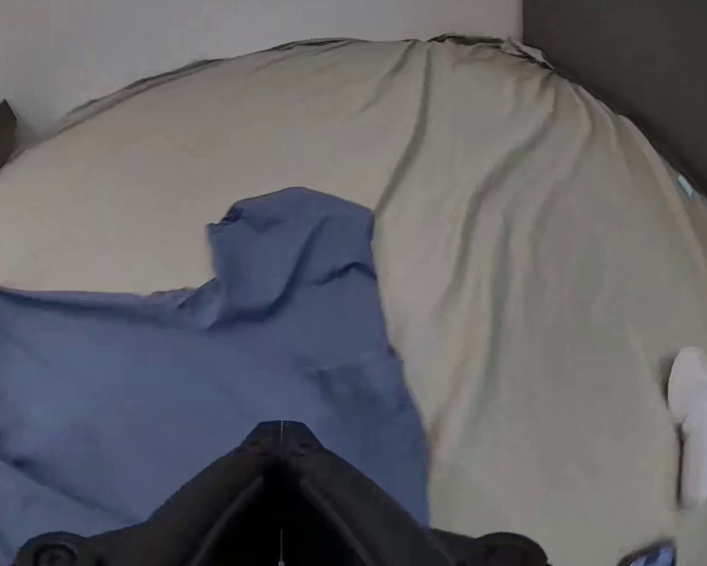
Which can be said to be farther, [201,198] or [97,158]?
[97,158]

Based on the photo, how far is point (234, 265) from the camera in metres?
0.29

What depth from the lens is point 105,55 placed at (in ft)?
2.69

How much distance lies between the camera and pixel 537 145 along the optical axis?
0.44m

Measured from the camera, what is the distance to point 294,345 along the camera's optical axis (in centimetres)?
23.9

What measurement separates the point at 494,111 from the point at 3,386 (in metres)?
0.81

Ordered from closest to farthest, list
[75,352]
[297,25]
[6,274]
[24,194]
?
[75,352], [6,274], [24,194], [297,25]

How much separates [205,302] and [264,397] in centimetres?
10.7

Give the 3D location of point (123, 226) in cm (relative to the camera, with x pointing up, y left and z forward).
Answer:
(7.7, 29.3, 34.6)

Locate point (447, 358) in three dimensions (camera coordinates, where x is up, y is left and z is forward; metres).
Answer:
(-0.054, -0.072, 0.237)

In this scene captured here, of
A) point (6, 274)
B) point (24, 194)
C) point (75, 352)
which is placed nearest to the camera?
point (75, 352)

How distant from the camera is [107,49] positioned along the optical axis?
805 mm

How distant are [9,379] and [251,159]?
1.366 feet

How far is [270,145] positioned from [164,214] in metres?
0.19

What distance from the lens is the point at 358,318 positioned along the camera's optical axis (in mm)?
254

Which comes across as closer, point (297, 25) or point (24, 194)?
point (24, 194)

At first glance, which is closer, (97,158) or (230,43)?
(97,158)

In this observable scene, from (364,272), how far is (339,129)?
0.29 m

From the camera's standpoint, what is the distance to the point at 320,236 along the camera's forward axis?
0.31 m

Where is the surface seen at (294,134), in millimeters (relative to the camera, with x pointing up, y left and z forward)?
(229, 82, 465)

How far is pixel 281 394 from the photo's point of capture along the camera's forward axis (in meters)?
0.21

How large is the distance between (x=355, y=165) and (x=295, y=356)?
0.26 metres

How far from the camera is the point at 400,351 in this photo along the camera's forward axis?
0.24 m
